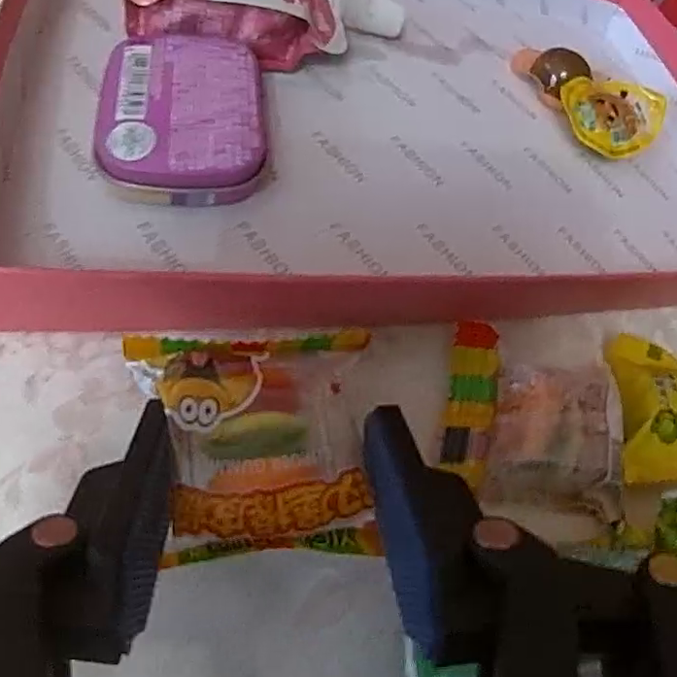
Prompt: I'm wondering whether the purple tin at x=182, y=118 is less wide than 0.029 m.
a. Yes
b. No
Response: b

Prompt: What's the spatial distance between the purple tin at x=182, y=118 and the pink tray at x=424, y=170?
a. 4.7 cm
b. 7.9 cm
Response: b

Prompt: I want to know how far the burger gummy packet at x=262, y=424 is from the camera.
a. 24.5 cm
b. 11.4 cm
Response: b

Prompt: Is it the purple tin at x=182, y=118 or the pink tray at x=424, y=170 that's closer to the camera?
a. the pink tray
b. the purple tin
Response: b

